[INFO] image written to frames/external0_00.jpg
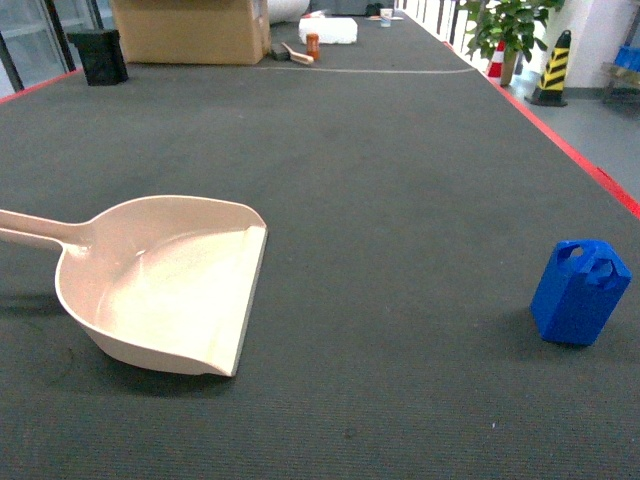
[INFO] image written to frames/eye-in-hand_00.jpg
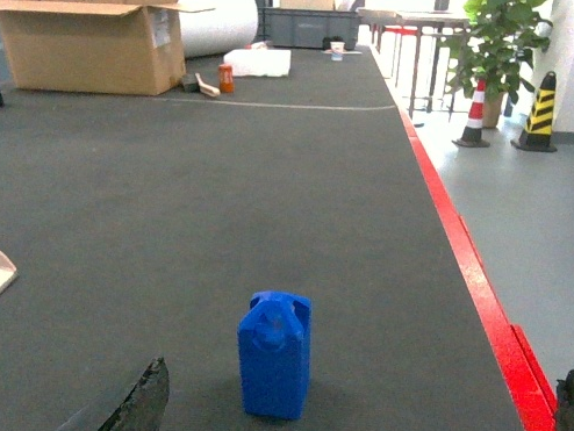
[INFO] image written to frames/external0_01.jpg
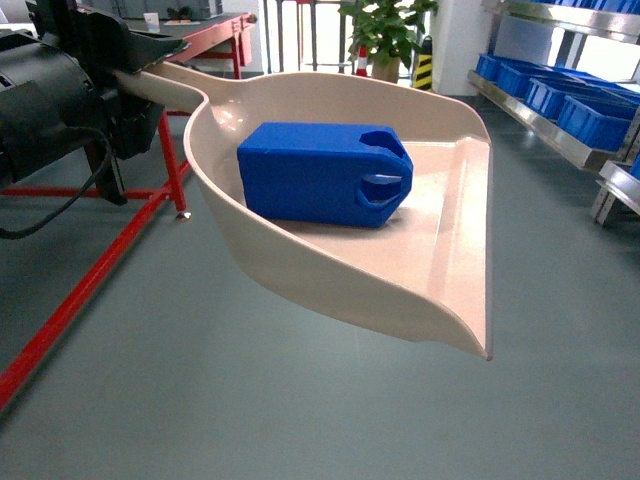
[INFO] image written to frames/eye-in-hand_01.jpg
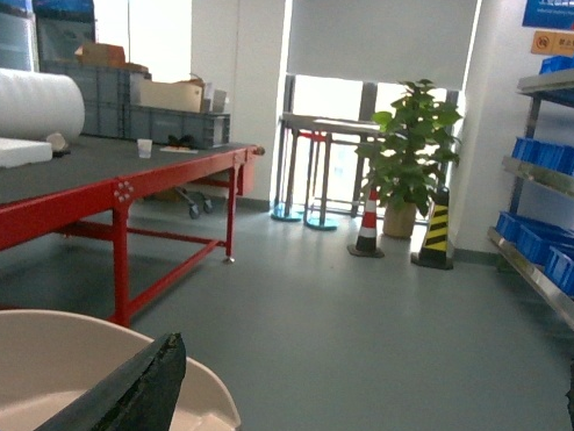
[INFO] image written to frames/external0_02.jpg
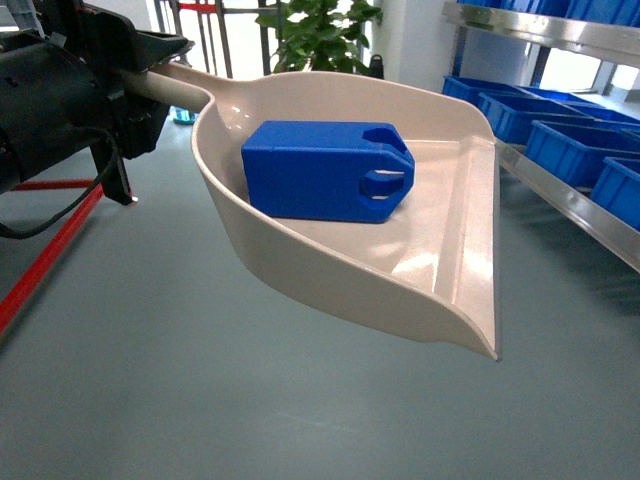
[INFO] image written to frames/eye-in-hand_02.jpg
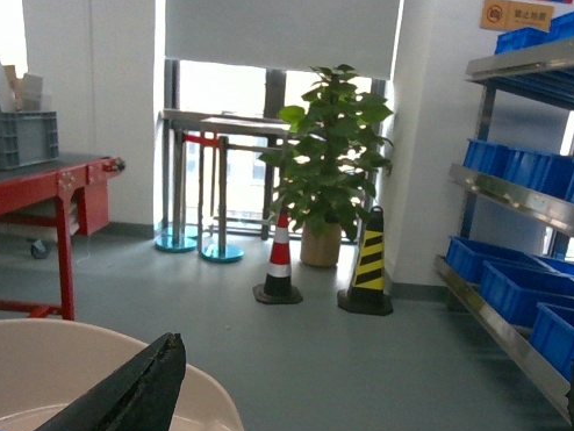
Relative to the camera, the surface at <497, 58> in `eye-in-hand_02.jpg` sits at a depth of 2.336 meters.
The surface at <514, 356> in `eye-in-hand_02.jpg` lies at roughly 1.811 meters from the camera.
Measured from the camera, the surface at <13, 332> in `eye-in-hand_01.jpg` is 0.290 meters away.
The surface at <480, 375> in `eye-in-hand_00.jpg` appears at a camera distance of 0.382 meters.
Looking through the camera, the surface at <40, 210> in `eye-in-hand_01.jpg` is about 1.443 meters away.
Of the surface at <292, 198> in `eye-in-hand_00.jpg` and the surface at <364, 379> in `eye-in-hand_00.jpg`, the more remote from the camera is the surface at <292, 198> in `eye-in-hand_00.jpg`.
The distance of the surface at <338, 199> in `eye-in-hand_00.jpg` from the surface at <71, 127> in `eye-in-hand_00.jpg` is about 0.727 meters.
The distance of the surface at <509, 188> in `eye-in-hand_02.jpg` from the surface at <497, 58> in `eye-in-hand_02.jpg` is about 0.735 meters.
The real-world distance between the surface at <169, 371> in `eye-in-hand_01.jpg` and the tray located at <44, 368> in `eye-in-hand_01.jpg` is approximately 0.243 meters.
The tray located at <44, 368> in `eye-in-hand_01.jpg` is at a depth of 0.290 meters.
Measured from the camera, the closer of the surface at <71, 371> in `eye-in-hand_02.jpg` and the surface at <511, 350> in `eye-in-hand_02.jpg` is the surface at <71, 371> in `eye-in-hand_02.jpg`.
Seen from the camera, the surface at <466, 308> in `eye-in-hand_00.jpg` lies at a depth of 0.477 meters.
